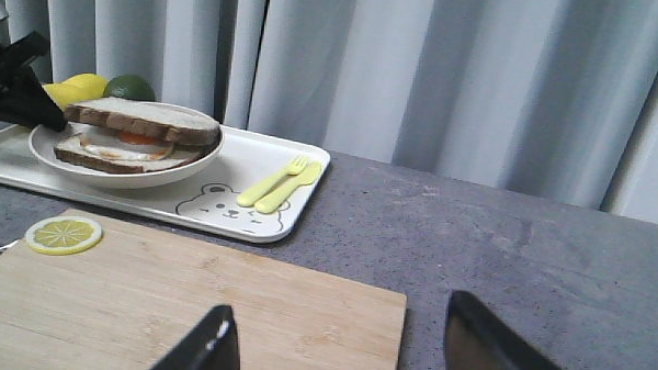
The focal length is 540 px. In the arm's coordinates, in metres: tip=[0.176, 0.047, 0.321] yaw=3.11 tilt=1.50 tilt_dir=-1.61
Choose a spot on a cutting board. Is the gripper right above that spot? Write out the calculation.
Cutting board: pixel (81, 323)
Going straight down, the gripper lands: below the picture
Offset right in the picture ≈ -0.162 m
Offset up in the picture ≈ 0.215 m
Picture right, in the arm's axes = (cos(yaw), sin(yaw)) = (cos(3.11), sin(3.11)) = (-1.000, 0.032)
Picture up, in the arm's axes = (-sin(yaw), cos(yaw)) = (-0.032, -1.000)
Move = offset right × picture right + offset up × picture up = -0.162 × (-1.000, 0.032) + 0.215 × (-0.032, -1.000) = (0.155, -0.220) m
New position = tip + move = (0.176, 0.047) + (0.155, -0.220) = (0.331, -0.173) m
Distance to move = √(0.155² + (-0.220)²) = 0.269 m
Lined up (within 0.02 m)? 0.269 ≥ 0.02, so no
